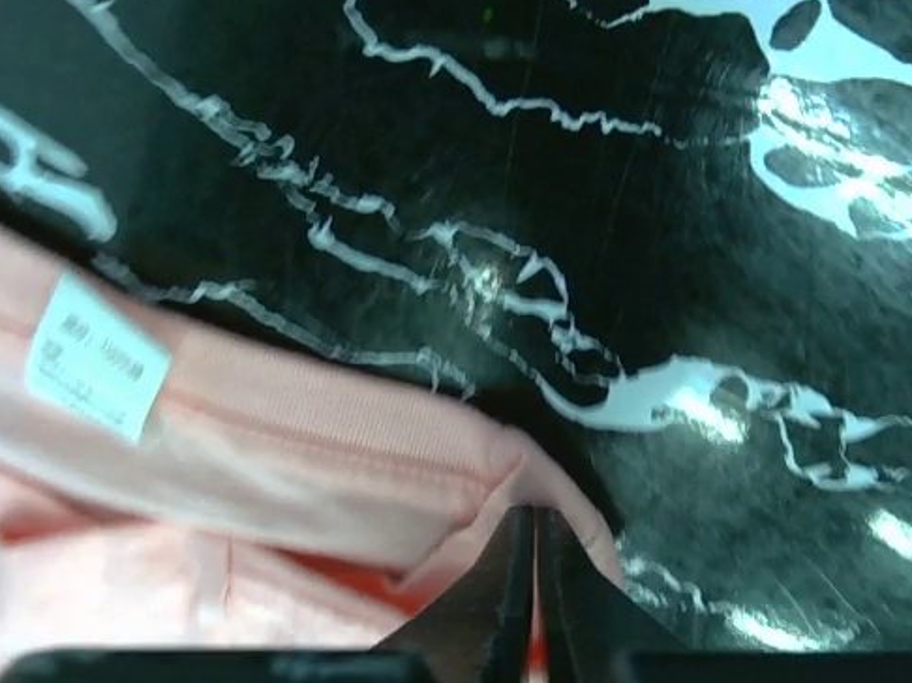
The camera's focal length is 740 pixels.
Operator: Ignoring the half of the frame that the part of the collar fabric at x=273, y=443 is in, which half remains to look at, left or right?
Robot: right
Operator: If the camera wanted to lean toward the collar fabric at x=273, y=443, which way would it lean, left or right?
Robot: left
